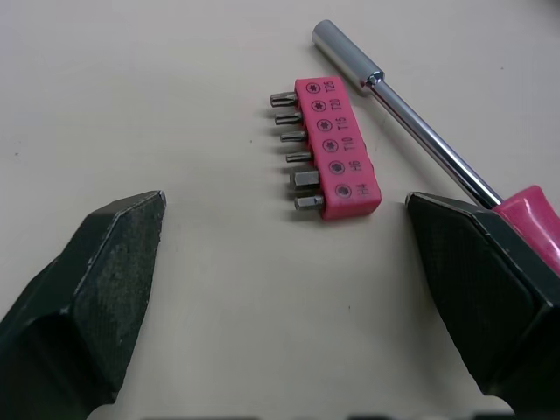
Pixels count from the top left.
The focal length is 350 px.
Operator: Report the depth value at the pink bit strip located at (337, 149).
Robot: Roughly 10.5 cm
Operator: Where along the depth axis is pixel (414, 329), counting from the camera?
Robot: Roughly 9.0 cm
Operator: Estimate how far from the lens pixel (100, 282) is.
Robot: Roughly 6.1 cm
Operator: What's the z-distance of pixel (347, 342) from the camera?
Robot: Roughly 9.0 cm
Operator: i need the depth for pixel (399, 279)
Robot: Roughly 9.7 cm
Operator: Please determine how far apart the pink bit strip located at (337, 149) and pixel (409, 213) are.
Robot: Roughly 3.0 cm
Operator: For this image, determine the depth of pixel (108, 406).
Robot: Roughly 8.0 cm
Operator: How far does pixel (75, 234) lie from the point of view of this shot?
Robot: Roughly 6.5 cm
